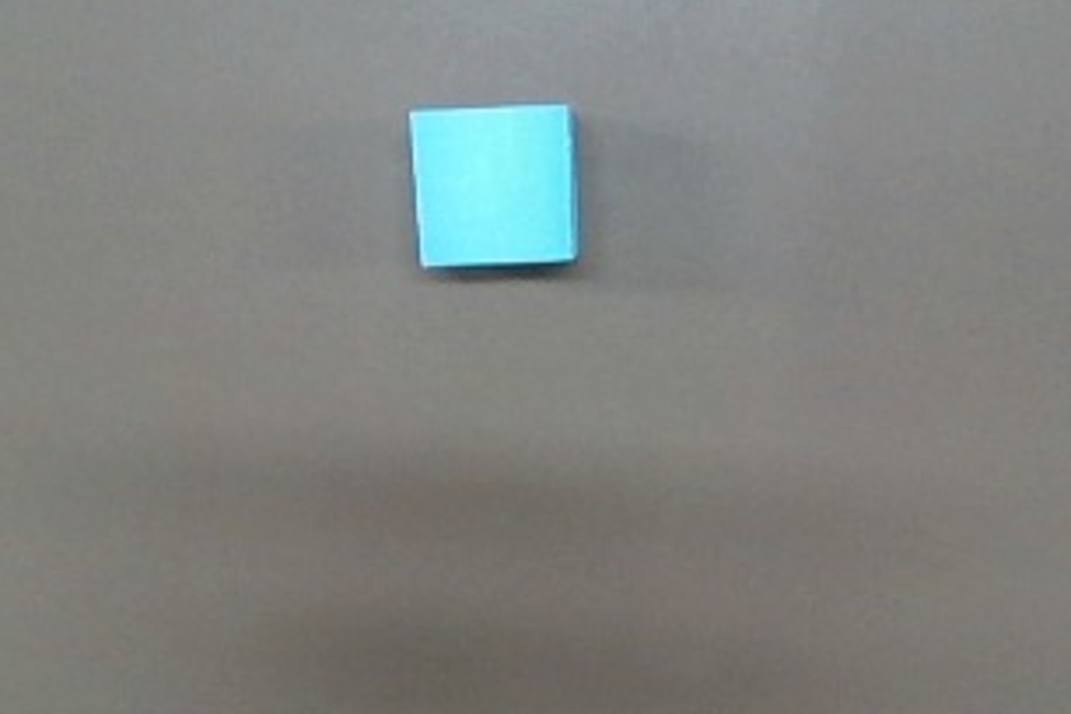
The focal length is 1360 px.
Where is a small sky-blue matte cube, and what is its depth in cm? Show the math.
Position in the image: (498, 183)
Endpoints: (416, 189), (577, 183)
Size in pixels = sqrt((577 - 416)^2 + (189 - 183)^2) = 161 px
Actual size: about 6.3 cm
Distance from the camera = focal length * actual size / size in pixels = 1360 * 6.3 / 161 = 53.2 cm
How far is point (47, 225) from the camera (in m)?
0.590
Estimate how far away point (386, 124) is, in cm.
58.1
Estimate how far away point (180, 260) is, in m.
0.592
